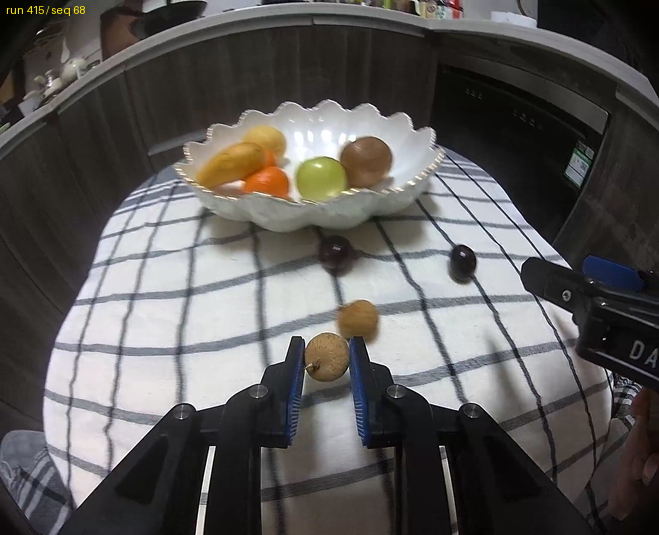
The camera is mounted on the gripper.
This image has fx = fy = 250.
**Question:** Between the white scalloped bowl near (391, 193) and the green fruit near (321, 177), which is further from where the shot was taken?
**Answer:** The green fruit

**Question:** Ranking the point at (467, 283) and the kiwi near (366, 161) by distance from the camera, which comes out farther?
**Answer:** The kiwi near (366, 161)

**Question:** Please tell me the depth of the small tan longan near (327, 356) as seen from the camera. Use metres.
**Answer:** 0.107 metres

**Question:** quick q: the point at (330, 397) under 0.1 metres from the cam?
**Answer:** No

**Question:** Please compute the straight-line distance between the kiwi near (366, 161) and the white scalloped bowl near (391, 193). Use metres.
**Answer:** 0.077 metres

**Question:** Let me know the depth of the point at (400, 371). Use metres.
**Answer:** 0.145 metres

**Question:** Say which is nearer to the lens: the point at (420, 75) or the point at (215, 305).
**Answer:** The point at (215, 305)

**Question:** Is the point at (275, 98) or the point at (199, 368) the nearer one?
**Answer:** The point at (199, 368)

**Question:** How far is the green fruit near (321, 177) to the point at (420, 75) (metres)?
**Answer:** 0.764 metres

